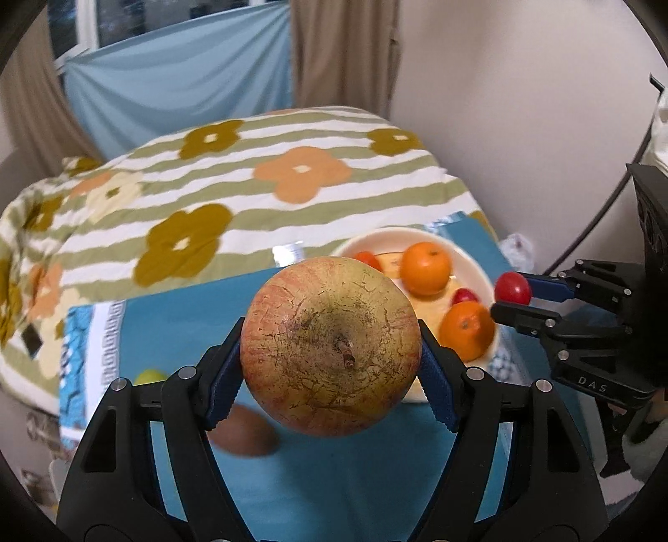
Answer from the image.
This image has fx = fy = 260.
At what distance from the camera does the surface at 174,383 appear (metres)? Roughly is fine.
roughly 0.06 metres
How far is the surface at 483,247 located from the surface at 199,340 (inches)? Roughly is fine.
roughly 15 inches
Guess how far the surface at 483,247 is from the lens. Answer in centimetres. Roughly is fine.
roughly 32 centimetres
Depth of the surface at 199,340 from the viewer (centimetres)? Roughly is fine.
roughly 24 centimetres
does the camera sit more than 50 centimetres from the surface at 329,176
yes
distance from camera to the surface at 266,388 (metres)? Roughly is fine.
roughly 0.07 metres
